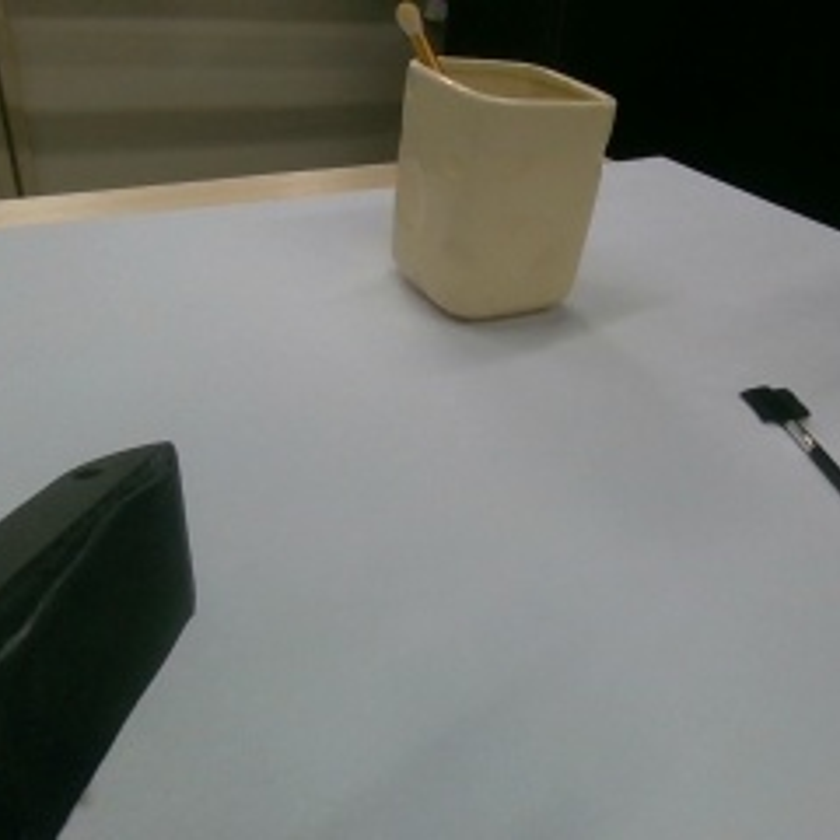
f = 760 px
Operator: Could you tell me whether the cup @ (509,124) would fit into a gap 0.2 meters wide?
Options: No | Yes
Robot: Yes
Operator: Can u tell how long the cup @ (509,124) is
Options: 0.484 meters | 0.256 meters | 0.914 meters | 0.136 meters
Robot: 0.136 meters
Operator: Tell me the distance from the viewpoint to the cup @ (509,124).
Options: 0.327 meters | 0.198 meters | 0.119 meters
Robot: 0.327 meters
